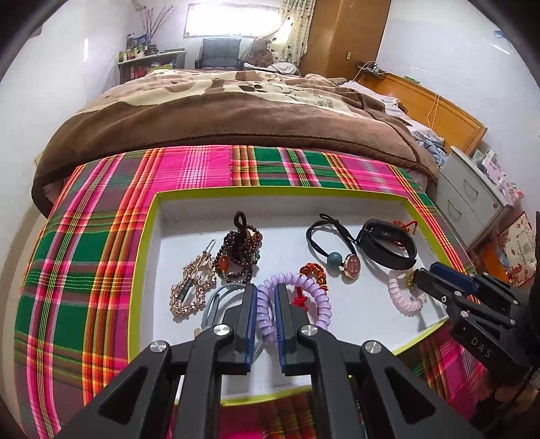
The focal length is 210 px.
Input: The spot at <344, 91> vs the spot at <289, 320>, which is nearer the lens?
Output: The spot at <289, 320>
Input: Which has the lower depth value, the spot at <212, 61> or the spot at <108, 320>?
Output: The spot at <108, 320>
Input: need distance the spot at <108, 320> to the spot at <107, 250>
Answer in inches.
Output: 2.6 inches
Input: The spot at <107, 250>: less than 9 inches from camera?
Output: Yes
